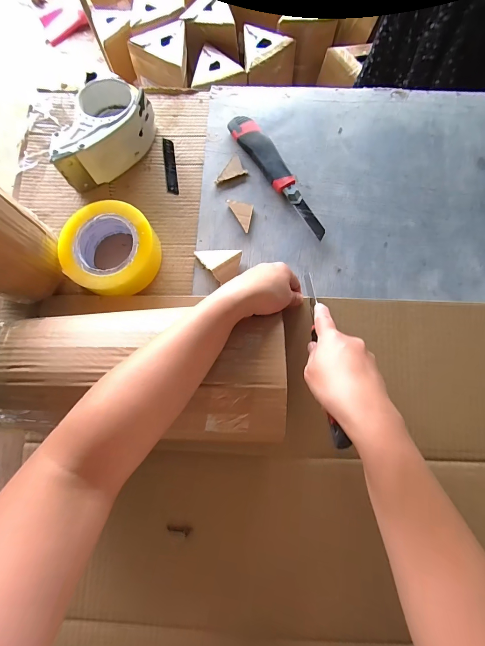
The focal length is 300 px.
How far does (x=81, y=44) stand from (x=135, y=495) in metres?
1.88

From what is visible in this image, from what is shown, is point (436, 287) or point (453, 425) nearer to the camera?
point (453, 425)

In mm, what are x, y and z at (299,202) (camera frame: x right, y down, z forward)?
(83, -174, 439)

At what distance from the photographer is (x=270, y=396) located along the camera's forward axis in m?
0.31

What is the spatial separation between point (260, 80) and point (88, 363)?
1157mm

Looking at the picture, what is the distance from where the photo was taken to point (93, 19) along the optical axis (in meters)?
1.04

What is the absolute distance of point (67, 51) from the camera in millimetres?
1377

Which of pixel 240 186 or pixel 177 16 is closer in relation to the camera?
pixel 240 186

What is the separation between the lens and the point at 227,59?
97.0cm

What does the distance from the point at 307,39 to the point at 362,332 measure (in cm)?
114.4

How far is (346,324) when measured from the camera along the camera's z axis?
1.273 feet

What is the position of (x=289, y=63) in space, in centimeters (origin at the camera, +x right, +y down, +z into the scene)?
(16.0, -88.2, 103.4)

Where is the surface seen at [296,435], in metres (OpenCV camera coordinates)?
(0.067, 0.138, 0.372)

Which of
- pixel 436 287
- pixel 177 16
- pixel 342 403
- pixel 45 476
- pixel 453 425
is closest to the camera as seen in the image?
pixel 45 476

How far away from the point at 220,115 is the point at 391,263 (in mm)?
343

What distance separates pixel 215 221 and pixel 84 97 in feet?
0.81

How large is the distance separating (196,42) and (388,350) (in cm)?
116.7

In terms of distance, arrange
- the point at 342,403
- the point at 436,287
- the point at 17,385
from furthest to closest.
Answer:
the point at 436,287 > the point at 17,385 > the point at 342,403

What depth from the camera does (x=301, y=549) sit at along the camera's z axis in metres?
0.33

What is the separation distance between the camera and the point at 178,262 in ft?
1.45

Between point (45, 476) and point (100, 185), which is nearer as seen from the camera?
point (45, 476)

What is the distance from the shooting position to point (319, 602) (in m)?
0.31

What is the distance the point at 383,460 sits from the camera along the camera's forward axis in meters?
0.22
